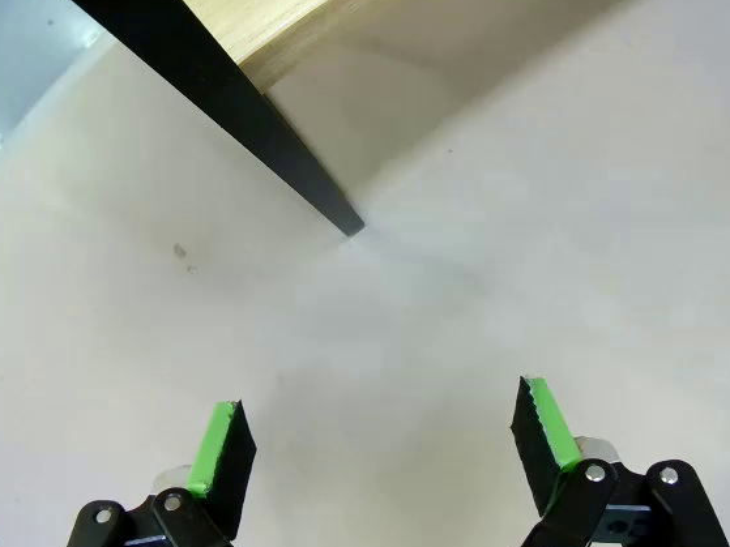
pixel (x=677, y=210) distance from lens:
22.3 cm.
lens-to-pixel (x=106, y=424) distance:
25.1 cm.
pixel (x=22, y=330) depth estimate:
26.3 cm.
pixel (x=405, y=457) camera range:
23.0 cm.
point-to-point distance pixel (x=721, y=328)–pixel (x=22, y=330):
44.0 cm.
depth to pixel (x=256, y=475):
23.8 cm.
